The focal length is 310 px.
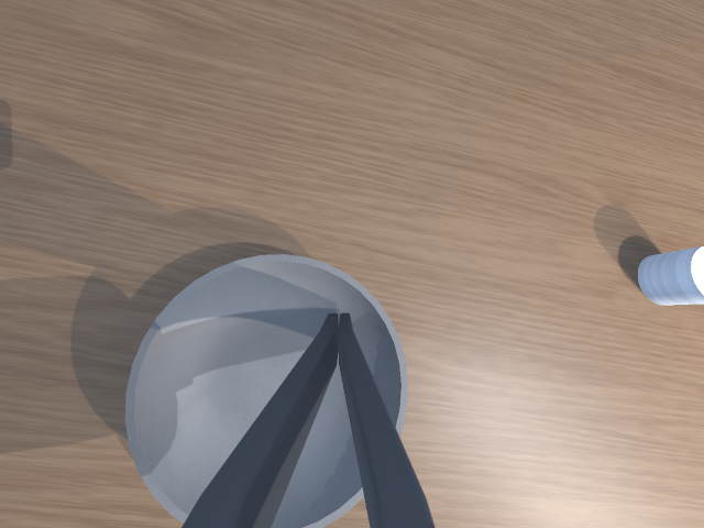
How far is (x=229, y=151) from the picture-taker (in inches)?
6.28

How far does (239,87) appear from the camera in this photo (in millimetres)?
166

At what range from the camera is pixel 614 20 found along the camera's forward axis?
0.22m

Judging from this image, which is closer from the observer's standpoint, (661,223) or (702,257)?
(702,257)

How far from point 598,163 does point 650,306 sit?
0.09m

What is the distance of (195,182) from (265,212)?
0.04 m

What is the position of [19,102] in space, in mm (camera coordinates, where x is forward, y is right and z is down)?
(147, -159, -77)

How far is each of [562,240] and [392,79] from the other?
0.14m

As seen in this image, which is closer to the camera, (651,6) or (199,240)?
(199,240)

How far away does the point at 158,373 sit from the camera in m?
0.12

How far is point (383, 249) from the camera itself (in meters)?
0.16

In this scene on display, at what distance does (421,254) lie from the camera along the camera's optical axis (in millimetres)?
167

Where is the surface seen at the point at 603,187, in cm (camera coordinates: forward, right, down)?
(19.6, 16.0, -4.9)

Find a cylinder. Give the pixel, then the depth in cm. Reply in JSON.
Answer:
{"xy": [673, 277], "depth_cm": 17.0}

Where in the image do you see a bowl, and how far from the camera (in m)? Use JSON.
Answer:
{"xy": [238, 371], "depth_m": 0.138}

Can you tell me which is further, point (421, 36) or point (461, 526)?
point (421, 36)

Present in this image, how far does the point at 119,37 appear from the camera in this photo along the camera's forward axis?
0.16 metres

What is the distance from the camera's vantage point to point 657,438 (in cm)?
17.2
